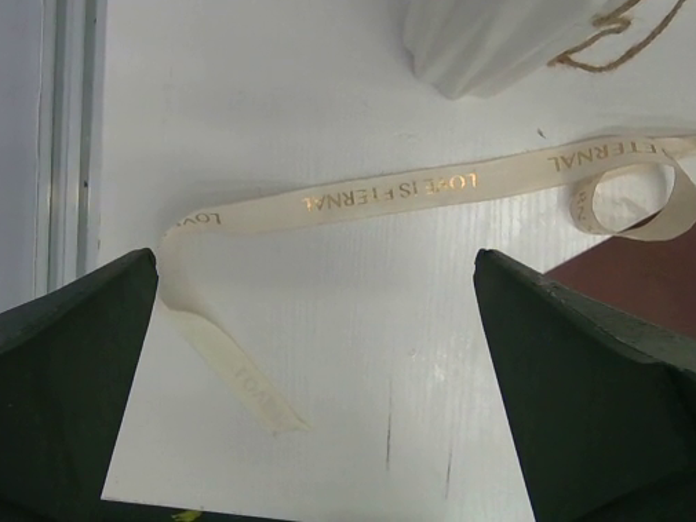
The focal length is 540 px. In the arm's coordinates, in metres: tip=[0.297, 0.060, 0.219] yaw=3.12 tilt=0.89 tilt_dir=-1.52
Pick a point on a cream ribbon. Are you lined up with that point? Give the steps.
Cream ribbon: at (580, 164)
Going straight down, the gripper lands at: (344, 225)
Offset right in the image ≈ 0.149 m
Offset up in the image ≈ 0.040 m
Image right, in the arm's axes = (cos(yaw), sin(yaw)) = (cos(3.12), sin(3.12)) = (-1.000, 0.022)
Image up, in the arm's axes = (-sin(yaw), cos(yaw)) = (-0.022, -1.000)
Move = offset right · image right + offset up · image up = 0.149 · (-1.000, 0.022) + 0.040 · (-0.022, -1.000) = (-0.150, -0.037) m
Target = tip + move = (0.297, 0.060) + (-0.150, -0.037) = (0.147, 0.023) m
Length of the move = √((-0.150)² + (-0.037)²) = 0.154 m
Lined up (within 0.02 m)? 0.154 ≥ 0.02, so no
